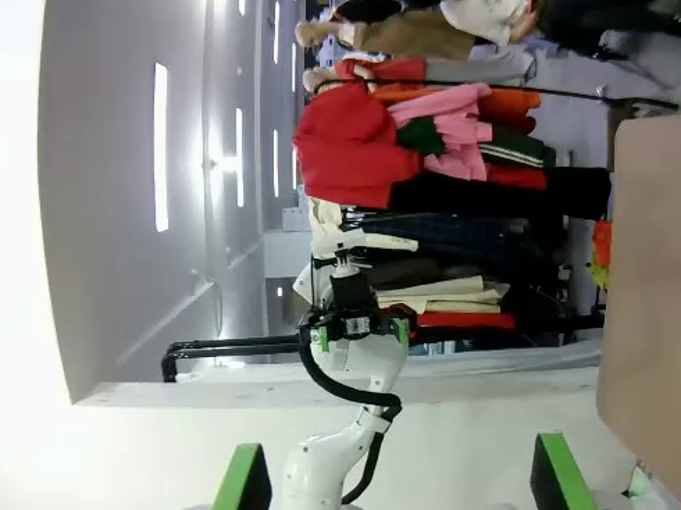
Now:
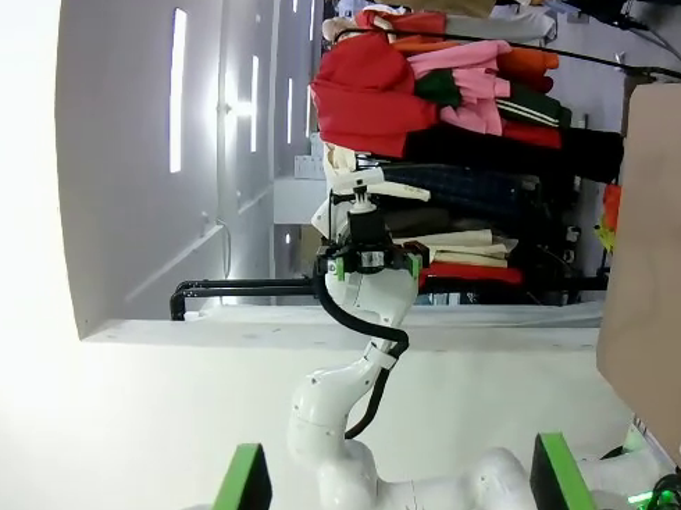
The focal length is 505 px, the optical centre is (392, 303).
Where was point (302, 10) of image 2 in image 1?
[283, 60]
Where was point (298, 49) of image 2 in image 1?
[281, 100]
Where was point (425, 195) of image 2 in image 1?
[413, 245]
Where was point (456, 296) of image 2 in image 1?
[451, 344]
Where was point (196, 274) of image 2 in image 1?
[187, 334]
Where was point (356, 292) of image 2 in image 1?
[345, 356]
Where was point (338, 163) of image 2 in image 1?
[324, 217]
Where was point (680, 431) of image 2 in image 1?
out of view
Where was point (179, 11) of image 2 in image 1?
[160, 67]
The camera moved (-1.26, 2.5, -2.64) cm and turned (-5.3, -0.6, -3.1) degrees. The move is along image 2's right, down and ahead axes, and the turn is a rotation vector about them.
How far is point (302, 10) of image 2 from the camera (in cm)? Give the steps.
Match in image 1: (283, 60)
Lens distortion: too large to triangulate
Depth ≈ 555.0 cm
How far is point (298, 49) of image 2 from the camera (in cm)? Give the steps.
Match in image 1: (281, 100)
Lens distortion: too large to triangulate
Depth ≈ 562.6 cm
